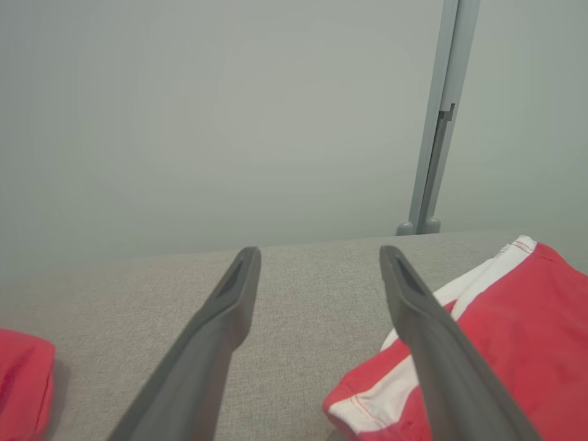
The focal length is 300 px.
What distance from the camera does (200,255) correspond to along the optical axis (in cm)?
38.8

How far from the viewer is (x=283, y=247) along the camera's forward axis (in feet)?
1.29

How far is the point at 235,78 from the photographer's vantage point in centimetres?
53.7

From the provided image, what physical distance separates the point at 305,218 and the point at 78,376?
1.629 ft

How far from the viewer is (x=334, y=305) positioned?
27.1cm

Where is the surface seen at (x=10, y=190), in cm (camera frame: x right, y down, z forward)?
(-50.9, -5.3, 57.5)

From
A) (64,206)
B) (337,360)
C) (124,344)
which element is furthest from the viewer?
(64,206)

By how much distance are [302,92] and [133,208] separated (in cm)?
39.4

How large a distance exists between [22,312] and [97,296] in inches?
2.70

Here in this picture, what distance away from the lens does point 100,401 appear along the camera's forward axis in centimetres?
20.4

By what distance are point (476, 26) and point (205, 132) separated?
0.54 m

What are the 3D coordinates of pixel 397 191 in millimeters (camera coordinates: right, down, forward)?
(236, -67, 668)

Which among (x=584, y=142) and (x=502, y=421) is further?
(x=584, y=142)

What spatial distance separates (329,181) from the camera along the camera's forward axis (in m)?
0.64

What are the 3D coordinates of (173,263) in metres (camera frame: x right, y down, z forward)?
(-0.143, 0.051, 0.373)

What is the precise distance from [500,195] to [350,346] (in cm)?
68.8

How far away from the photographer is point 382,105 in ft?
1.91

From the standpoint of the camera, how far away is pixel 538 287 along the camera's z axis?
0.25 metres

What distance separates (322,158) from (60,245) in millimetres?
552

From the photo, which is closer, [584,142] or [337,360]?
[337,360]

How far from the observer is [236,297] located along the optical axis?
8.1 cm

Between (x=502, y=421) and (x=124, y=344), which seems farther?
(x=124, y=344)

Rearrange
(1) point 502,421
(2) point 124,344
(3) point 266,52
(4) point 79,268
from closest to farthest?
1. (1) point 502,421
2. (2) point 124,344
3. (4) point 79,268
4. (3) point 266,52
